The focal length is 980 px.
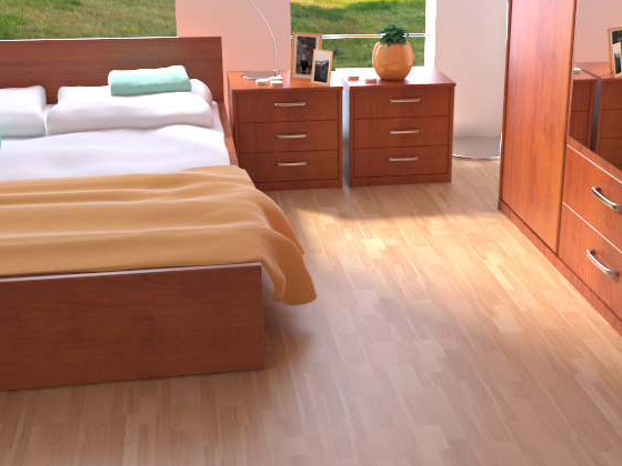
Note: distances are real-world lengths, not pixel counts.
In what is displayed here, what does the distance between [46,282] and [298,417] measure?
0.69m

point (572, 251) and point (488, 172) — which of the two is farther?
point (488, 172)

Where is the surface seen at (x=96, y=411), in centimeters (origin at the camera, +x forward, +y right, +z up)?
(243, -52, -43)

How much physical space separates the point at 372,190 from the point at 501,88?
43.8 inches

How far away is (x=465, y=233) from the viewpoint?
3544mm

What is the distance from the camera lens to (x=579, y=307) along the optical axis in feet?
9.60

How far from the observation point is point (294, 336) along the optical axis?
2785 millimetres

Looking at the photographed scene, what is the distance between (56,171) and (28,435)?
118 centimetres

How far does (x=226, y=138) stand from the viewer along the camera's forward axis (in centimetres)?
374

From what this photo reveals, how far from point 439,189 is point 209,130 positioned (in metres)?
0.98

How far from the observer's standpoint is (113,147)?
3577 mm

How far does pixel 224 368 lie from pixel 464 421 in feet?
2.13

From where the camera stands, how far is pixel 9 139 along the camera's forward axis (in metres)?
3.70

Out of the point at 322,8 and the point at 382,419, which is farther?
the point at 322,8

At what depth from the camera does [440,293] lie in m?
3.05

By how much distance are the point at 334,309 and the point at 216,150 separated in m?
0.83

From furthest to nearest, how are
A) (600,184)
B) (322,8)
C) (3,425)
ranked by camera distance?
(322,8) > (600,184) > (3,425)

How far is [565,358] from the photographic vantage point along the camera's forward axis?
262 centimetres

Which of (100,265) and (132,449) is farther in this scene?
(100,265)

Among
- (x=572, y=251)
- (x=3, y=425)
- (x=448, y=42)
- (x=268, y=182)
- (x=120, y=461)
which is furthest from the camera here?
(x=448, y=42)

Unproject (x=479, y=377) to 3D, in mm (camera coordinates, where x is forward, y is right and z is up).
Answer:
(2537, 437, -377)

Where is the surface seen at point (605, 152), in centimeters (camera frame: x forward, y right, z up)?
(276, 84, 23)

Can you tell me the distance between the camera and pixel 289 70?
13.9 feet
